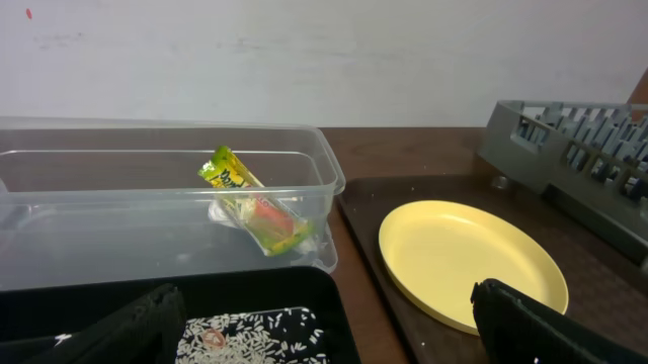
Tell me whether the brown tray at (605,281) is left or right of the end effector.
right

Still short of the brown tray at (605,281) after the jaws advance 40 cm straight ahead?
no

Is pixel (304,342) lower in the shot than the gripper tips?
yes

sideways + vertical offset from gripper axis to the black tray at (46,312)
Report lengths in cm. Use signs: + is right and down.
(-19.6, 11.1)

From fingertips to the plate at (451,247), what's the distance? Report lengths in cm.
30.9

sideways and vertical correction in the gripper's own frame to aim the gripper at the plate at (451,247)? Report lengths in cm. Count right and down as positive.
(14.0, 15.5)

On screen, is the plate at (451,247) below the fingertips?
no

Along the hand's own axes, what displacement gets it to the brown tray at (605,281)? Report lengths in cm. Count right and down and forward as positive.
(30.2, 17.9, 19.9)

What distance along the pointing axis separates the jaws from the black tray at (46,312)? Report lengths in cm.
9.3

